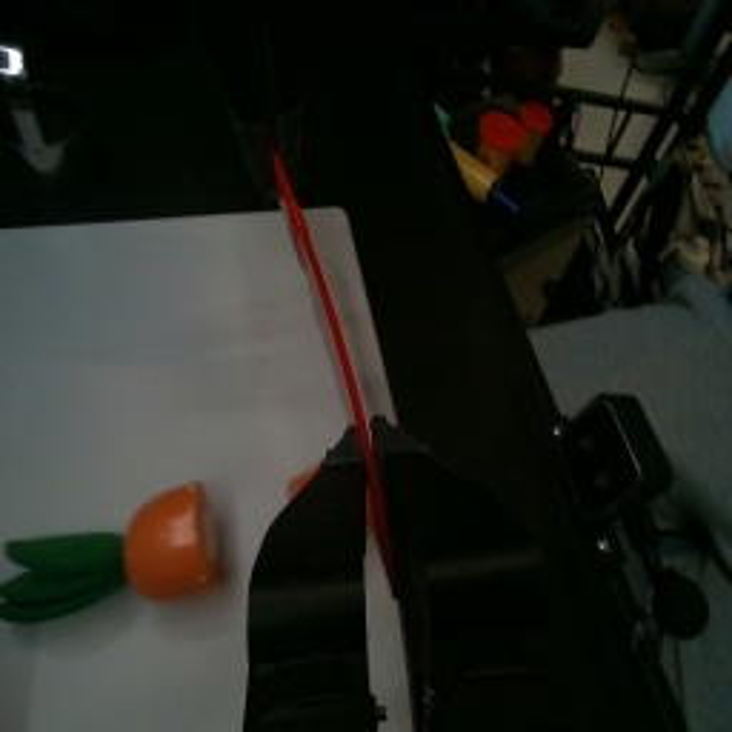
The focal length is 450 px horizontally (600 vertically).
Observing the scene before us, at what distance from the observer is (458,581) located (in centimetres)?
7.1
